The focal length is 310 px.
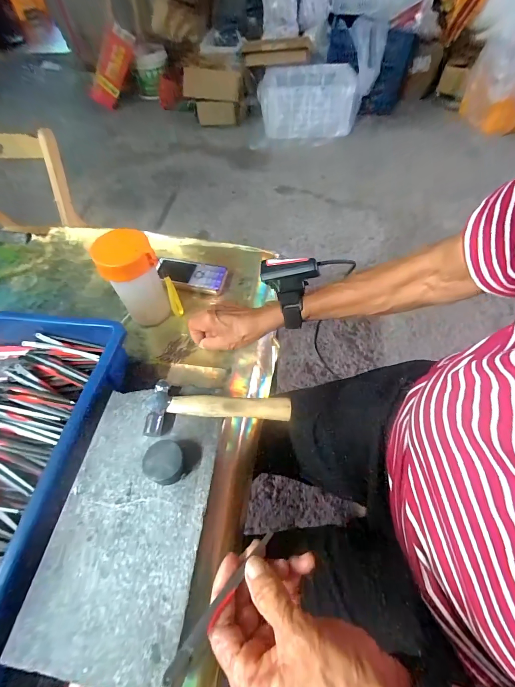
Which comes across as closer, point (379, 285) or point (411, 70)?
point (379, 285)

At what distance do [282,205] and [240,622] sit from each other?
5.424ft

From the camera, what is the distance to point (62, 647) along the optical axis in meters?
0.24

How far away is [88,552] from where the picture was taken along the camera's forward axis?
27.2cm

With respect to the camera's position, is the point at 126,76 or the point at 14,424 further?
the point at 126,76

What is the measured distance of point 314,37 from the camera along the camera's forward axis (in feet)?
6.05

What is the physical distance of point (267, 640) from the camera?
0.20 m

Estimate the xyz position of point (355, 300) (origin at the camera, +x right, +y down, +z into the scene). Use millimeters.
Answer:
(116, -51, 373)

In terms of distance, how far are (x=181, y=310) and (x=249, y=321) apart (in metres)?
0.14

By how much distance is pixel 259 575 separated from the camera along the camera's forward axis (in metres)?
0.21

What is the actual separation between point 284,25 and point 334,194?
3.631 ft

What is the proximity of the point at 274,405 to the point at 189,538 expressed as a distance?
0.467 feet

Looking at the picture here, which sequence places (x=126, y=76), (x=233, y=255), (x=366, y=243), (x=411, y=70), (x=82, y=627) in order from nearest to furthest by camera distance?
(x=82, y=627), (x=233, y=255), (x=366, y=243), (x=411, y=70), (x=126, y=76)

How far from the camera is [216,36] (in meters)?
1.90

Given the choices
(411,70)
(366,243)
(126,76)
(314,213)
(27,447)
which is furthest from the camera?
(126,76)

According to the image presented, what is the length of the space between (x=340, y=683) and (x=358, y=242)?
146.3cm

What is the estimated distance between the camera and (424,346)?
3.390 feet

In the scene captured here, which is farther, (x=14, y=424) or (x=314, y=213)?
(x=314, y=213)

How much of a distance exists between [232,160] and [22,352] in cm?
161.2

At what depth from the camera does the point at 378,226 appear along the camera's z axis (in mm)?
1762

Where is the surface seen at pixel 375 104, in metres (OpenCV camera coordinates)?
(0.737, -1.493, 1.959)

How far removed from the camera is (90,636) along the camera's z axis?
0.24m

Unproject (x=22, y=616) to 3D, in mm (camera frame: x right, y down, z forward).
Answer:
(-188, 218, 251)
